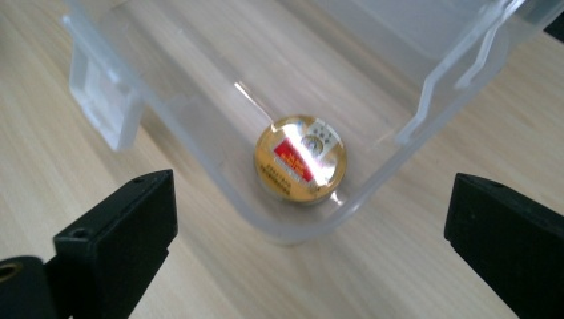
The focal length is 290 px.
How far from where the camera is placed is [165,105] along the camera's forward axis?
262 mm

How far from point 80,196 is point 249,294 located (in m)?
0.155

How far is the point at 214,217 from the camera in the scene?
226 millimetres

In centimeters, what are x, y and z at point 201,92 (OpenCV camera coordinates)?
(-7.4, -6.2, 26.8)

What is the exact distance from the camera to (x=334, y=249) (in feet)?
0.720

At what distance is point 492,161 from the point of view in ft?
0.821

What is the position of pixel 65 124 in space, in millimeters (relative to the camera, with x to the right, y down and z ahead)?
(-189, -31, 252)

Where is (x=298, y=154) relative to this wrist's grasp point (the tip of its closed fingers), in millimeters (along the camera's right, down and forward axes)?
(4, -10, 101)

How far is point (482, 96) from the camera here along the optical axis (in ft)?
0.905

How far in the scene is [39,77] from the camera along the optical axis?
0.883 feet

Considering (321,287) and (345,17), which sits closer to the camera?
(321,287)

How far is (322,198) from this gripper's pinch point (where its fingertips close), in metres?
0.104

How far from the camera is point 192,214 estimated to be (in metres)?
0.226

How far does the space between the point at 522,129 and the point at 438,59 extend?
3.96 inches

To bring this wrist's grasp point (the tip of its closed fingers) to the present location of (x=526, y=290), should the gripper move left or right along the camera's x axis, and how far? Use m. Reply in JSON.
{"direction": "right", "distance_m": 0.048}

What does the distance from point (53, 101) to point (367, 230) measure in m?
0.296

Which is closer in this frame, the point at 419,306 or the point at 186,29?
the point at 419,306

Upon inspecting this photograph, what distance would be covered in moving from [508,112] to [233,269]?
0.285 m

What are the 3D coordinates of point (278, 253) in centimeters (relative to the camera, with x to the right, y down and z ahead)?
(-0.2, 7.1, 21.7)

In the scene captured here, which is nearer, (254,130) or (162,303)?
(162,303)

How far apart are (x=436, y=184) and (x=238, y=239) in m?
0.169

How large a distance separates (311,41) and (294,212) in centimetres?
17.6

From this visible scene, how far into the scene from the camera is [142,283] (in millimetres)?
74

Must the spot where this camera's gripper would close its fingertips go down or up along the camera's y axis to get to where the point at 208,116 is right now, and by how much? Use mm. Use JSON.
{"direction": "up", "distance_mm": 45}

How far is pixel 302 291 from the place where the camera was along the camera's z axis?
0.208 m

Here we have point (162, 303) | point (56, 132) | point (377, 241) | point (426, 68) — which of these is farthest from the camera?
point (426, 68)

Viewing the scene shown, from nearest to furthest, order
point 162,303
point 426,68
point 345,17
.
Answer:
point 162,303
point 426,68
point 345,17
